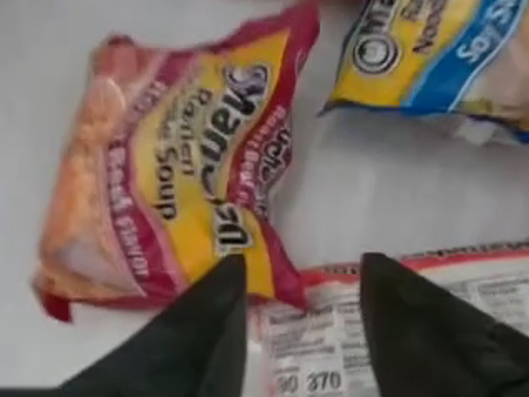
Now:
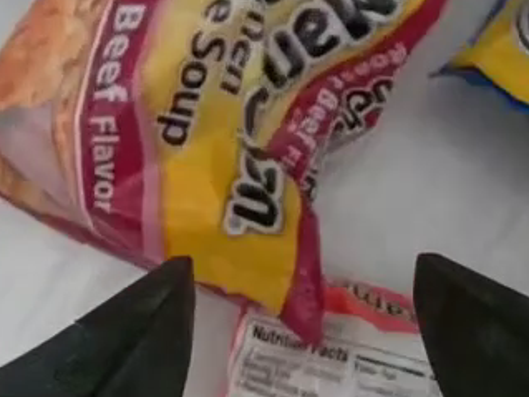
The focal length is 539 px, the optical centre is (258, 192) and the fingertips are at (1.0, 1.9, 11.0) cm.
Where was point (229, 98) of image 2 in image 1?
[190, 178]
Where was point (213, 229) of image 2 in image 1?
[211, 257]
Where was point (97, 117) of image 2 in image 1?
[119, 220]
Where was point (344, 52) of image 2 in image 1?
[246, 125]
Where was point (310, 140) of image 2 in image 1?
[249, 183]
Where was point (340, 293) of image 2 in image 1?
[314, 272]
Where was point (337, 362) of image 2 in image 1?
[327, 314]
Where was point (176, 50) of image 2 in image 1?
[150, 164]
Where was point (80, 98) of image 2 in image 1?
[106, 214]
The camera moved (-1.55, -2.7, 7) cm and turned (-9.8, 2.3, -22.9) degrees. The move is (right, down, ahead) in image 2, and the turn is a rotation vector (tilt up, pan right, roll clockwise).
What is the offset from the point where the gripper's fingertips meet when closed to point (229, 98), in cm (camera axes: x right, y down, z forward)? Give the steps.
Match in image 1: (190, 178)
Lens distortion: small
Corrected for the turn = (190, 178) rotated by (9.8, -2.3, 22.9) degrees = (196, 56)
Disparity in y = 56 - 98 = -42 px
Pixels from centre = 56 - 192 = -136 px
Depth = (focal length · move down - pixels from centre · move ahead) / disparity = (539 · (-2.7) - (-136) · 7) / (-42) = (-1455.3 - (-952)) / (-42) = -503.3 / (-42) = 12.0 cm
Right of the camera = (x - centre x) · depth / focal length = (229 - 258) · 12.0 / 539 = -0.6 cm
Down from the camera = (y - centre y) · depth / focal length = (98 - 192) · 12.0 / 539 = -2.1 cm
From the fingertips = (right, down, depth) - fingertips = (-0.6, -2.1, 12.0) - (1.0, 1.9, 11.0) = (-1.6, -4.0, 1.0) cm
Between the fingers? no
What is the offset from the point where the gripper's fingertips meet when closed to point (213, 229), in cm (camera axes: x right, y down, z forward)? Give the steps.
Match in image 1: (211, 257)
Lens distortion: small
Corrected for the turn = (211, 257) rotated by (9.8, -2.3, 22.9) degrees = (186, 139)
Disparity in y = 139 - 229 = -90 px
Pixels from centre = 139 - 192 = -53 px
Depth = (focal length · move down - pixels from centre · move ahead) / disparity = (539 · (-2.7) - (-53) · 7) / (-90) = (-1455.3 - (-371)) / (-90) = -1084.3 / (-90) = 12.0 cm
Right of the camera = (x - centre x) · depth / focal length = (213 - 258) · 12.0 / 539 = -1.0 cm
Down from the camera = (y - centre y) · depth / focal length = (229 - 192) · 12.0 / 539 = 0.8 cm
From the fingertips = (right, down, depth) - fingertips = (-1.0, 0.8, 12.0) - (1.0, 1.9, 11.0) = (-2.0, -1.1, 1.0) cm
Between the fingers? maybe
